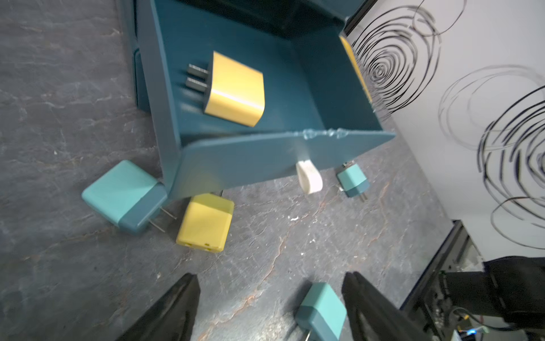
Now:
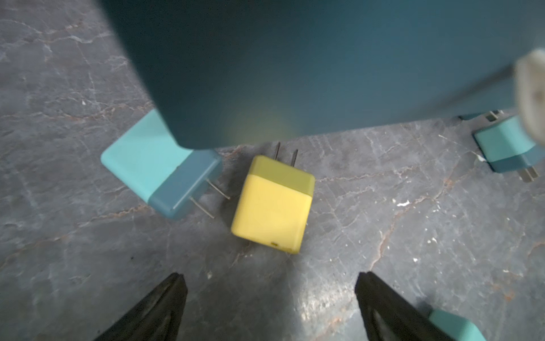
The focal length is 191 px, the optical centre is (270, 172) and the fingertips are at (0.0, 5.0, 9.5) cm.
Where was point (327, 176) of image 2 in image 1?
[245, 203]
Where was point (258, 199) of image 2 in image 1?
[196, 217]
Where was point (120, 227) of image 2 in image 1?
[86, 245]
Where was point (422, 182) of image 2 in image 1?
[306, 204]
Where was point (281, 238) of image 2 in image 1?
[211, 240]
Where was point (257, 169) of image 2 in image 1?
[196, 198]
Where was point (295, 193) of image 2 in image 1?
[221, 212]
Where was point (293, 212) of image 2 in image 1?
[220, 224]
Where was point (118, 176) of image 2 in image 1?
[95, 206]
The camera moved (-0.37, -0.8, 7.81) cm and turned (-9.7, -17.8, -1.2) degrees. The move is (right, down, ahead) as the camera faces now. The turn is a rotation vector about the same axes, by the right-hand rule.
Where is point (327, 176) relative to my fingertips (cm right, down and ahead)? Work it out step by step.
Same point in image 1: (245, 203)
Lens distortion: small
Without the rotation = (245, 203) rotated by (9.7, 17.8, 1.2) degrees = (305, 170)
Shift in x = 305 − 327 = -22 px
Pixels from centre = 305 − 270 = 35 px
Depth = (focal length × move right − pixels from centre × move ahead) / shift = (191 × (-0.37) − 35 × 7.81) / (-22) = (-70.67 − 273.35) / (-22) = -344.02 / (-22) = 15.6 cm
Right of the camera = (x − centre x) × depth / focal length = (327 − 270) × 15.6 / 191 = 4.7 cm
Down from the camera = (y − centre y) × depth / focal length = (176 − 172) × 15.6 / 191 = 0.3 cm
From the fingertips = (right, down, depth) − fingertips = (4.7, 0.3, 15.6) − (0.0, 5.0, 9.5) = (4.7, -4.7, 6.1) cm
Would closing now pinch that exact spot? no
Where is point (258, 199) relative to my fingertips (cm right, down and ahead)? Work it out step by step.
Same point in image 1: (196, 217)
Lens distortion: small, but non-square pixels can throw off triangulation
Estimated depth ≈ 10.5 cm
Right of the camera = (x − centre x) × depth / focal length = (258 − 270) × 10.5 / 191 = -0.7 cm
Down from the camera = (y − centre y) × depth / focal length = (199 − 172) × 10.5 / 191 = 1.5 cm
From the fingertips = (right, down, depth) − fingertips = (-0.7, 1.5, 10.5) − (0.0, 5.0, 9.5) = (-0.7, -3.5, 1.0) cm
Would closing now pinch that exact spot? no
